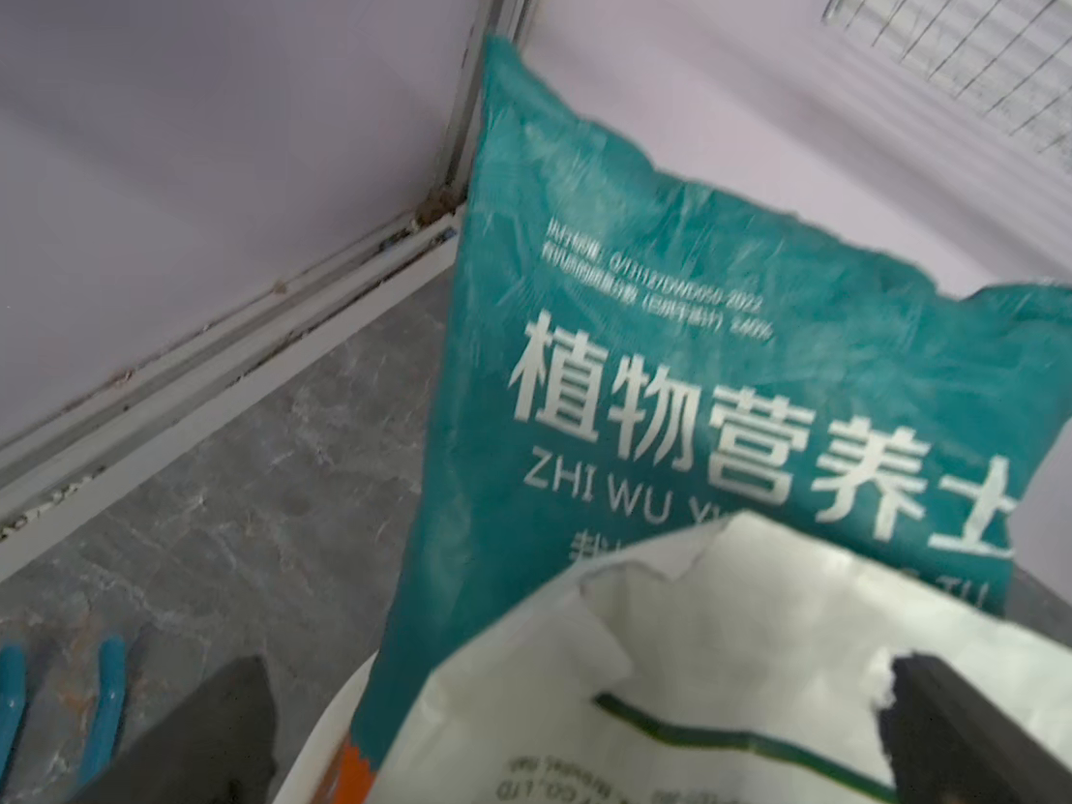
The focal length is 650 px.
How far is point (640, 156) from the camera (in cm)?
20.4
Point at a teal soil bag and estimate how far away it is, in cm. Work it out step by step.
Pixel: (696, 363)
Edges: (436, 403), (1008, 517)
Apparent size = √((1008 - 436)² + (517 - 403)²) = 583 px
True size ≈ 16.2 cm
Depth = focal length × true size / apparent size = 650 × 16.2 / 583 = 18.1 cm
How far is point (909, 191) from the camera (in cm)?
43.0
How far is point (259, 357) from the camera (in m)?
0.40
